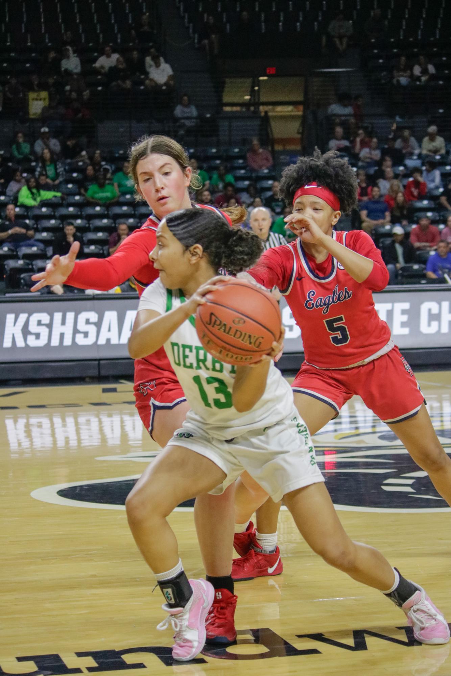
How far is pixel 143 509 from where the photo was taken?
2637 mm

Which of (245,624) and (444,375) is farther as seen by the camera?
(444,375)

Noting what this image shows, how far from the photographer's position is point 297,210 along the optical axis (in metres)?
3.58

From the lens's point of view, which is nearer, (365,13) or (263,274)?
(263,274)

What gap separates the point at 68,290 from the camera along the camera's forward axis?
1113cm

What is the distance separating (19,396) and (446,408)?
4.73m

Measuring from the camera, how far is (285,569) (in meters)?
3.75

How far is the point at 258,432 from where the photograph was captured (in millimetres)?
2770

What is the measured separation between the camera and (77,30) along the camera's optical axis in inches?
728

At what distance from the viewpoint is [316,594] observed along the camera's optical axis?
3.37 meters

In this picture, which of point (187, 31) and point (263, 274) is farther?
point (187, 31)

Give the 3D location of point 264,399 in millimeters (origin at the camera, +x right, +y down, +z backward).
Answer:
(131, 207, -2768)

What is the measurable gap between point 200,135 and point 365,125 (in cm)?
334

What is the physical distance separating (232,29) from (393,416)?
57.4 feet

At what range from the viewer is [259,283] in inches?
137

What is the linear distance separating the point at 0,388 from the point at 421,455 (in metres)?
7.52

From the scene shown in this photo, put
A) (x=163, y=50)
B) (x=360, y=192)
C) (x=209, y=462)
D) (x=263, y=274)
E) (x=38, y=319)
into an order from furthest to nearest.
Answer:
(x=163, y=50)
(x=360, y=192)
(x=38, y=319)
(x=263, y=274)
(x=209, y=462)

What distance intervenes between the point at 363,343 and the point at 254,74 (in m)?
16.0

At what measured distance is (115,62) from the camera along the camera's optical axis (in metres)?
17.2

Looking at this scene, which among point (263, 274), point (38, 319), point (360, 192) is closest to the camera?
point (263, 274)

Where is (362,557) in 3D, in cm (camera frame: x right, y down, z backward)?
(46, 73, -276)

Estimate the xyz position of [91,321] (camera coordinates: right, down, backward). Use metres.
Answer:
(-1.69, -0.21, -10.44)

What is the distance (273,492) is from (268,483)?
0.03m
